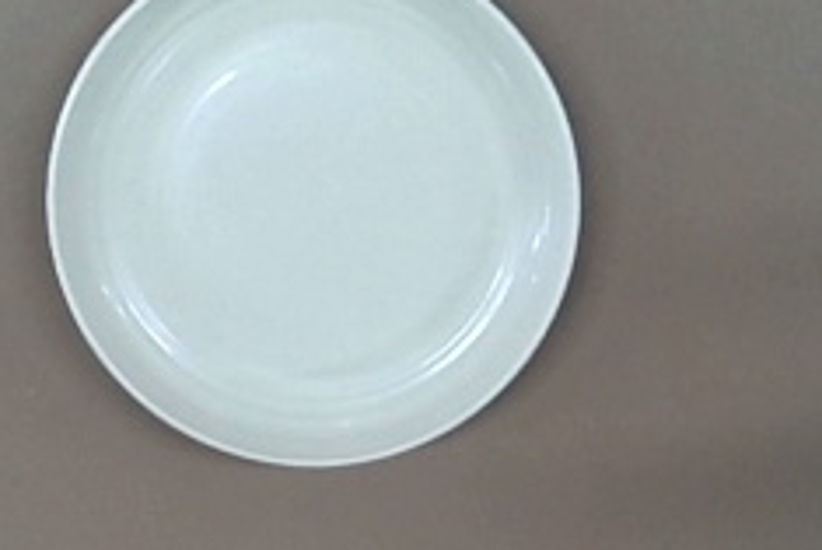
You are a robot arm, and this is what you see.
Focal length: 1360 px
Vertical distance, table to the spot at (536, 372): 0.0 centimetres
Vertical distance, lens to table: 53.0 centimetres
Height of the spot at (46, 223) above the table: 1.9 centimetres
